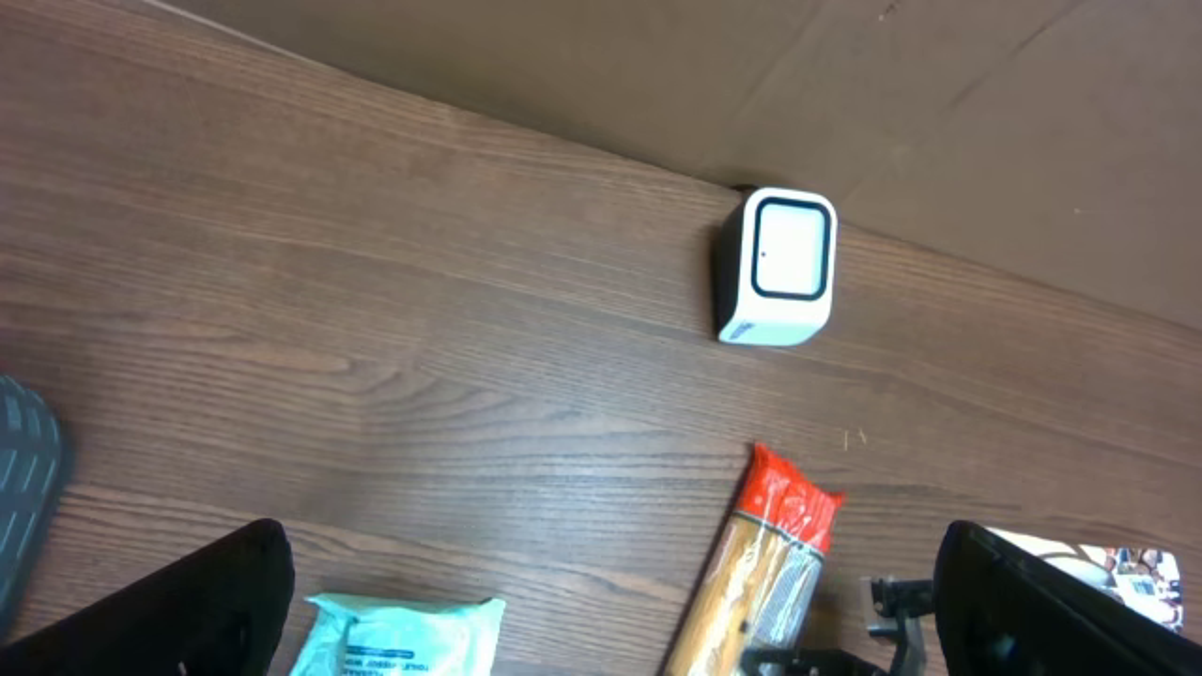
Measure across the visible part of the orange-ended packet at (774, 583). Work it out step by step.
Actual span ≈ 9.4 cm
Endpoints: (711, 558), (811, 598)
Span in the image = sqrt((811 - 711)^2 + (598 - 558)^2) = 108 px
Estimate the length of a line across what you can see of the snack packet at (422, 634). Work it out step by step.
Actual span ≈ 12.4 cm
Endpoints: (310, 634), (496, 634)
Span in the image = 496 - 310 = 186 px
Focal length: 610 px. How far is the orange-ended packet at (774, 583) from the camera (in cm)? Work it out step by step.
Distance = focal length * actual span / span in the image = 610 * 9.4 / 108 = 53.1 cm
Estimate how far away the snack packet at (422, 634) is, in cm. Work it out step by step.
Distance = focal length * actual span / span in the image = 610 * 12.4 / 186 = 40.7 cm
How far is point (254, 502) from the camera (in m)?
0.43
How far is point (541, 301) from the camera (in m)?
0.53
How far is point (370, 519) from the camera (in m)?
0.45
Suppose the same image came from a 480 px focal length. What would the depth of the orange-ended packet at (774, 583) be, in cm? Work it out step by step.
Distance = focal length * actual span / span in the image = 480 * 9.4 / 108 = 41.8 cm
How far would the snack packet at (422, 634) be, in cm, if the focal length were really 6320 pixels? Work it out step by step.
Distance = focal length * actual span / span in the image = 6320 * 12.4 / 186 = 421.3 cm
